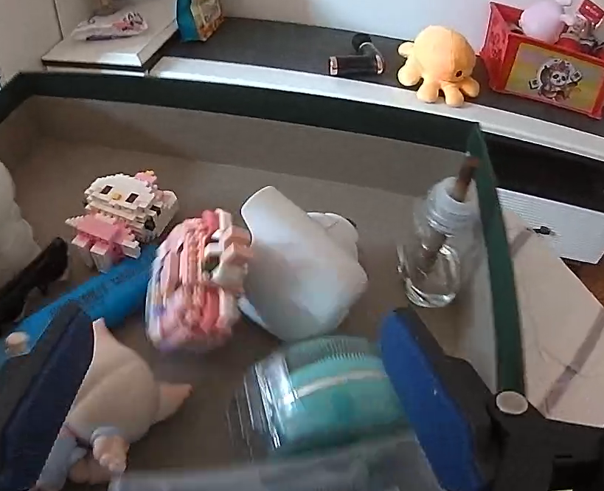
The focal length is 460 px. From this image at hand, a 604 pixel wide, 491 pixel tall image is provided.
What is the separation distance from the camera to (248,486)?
10.6 centimetres

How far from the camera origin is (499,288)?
0.550 ft

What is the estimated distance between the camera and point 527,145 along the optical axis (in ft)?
2.936

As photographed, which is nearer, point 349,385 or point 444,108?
point 349,385

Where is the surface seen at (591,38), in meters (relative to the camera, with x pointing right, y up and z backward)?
(0.793, 0.507, -0.936)

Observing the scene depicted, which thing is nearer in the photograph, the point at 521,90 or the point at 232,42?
the point at 521,90

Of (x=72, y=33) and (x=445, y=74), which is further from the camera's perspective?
(x=72, y=33)

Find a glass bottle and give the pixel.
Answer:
(434, 258)

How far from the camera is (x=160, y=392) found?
15.4cm

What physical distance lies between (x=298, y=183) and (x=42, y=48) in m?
1.020

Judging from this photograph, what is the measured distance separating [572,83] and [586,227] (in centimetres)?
35.4

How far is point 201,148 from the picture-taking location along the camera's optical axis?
0.856ft

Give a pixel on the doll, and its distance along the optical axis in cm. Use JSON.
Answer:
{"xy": [110, 399], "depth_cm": 13.6}

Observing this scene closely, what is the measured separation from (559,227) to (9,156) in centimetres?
115.4

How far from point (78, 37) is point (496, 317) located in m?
1.174

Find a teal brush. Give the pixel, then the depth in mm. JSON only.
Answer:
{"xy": [316, 399], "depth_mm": 128}

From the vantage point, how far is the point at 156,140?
0.856 ft

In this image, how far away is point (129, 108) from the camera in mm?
246

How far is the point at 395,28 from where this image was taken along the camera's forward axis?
1131mm

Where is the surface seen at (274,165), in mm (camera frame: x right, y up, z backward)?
(-16, 46, -263)
